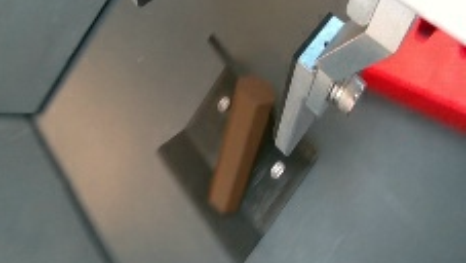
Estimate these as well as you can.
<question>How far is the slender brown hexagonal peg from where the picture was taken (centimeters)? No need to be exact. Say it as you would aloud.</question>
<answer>twenty-six centimetres</answer>
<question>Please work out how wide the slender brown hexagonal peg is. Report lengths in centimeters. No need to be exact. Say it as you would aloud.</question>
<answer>three centimetres</answer>
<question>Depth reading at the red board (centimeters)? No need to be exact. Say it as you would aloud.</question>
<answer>twenty-five centimetres</answer>
